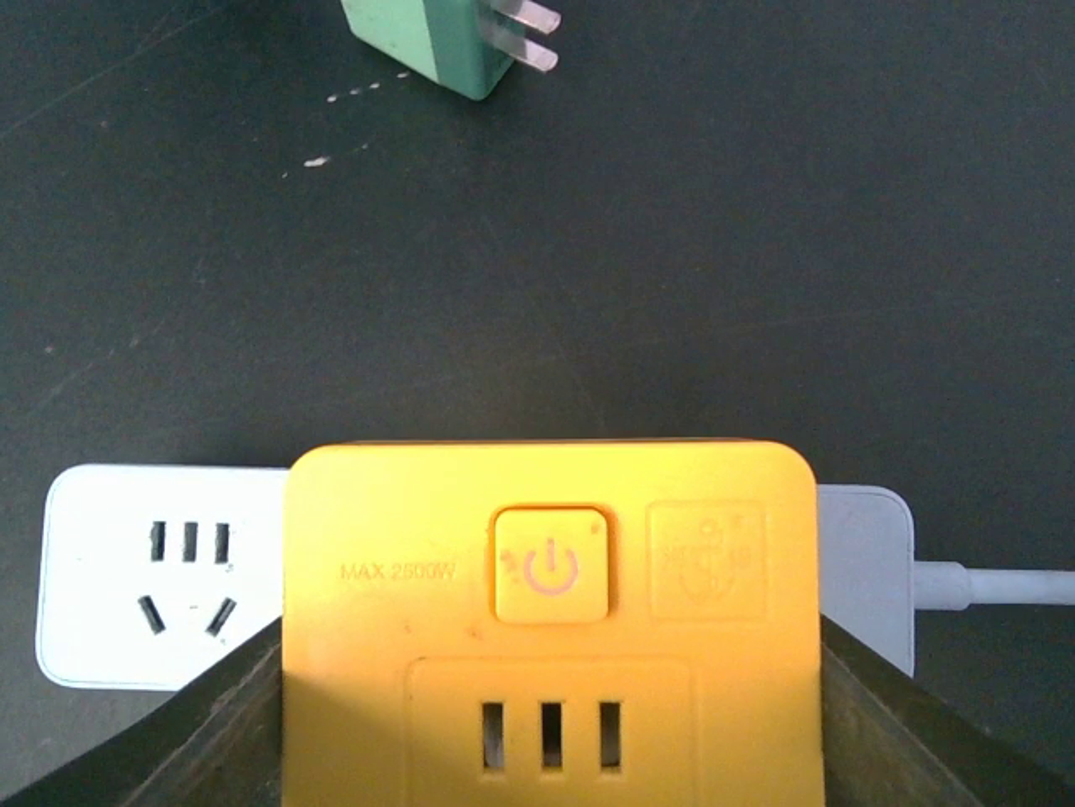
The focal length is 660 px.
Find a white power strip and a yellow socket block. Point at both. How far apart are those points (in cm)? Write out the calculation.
White power strip: pixel (153, 580), depth ≈ 12.7 cm
Yellow socket block: pixel (555, 574), depth ≈ 6.9 cm
Difference in the image plane ≈ 7.8 cm
Depth difference = 12.7 - 6.9 = 5.8 cm
Total distance = √(difference in the image plane² + depth difference²) = √(7.8² + 5.8²) = 9.7 cm
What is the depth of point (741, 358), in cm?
17.0
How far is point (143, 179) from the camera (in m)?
0.18
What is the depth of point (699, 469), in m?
0.07
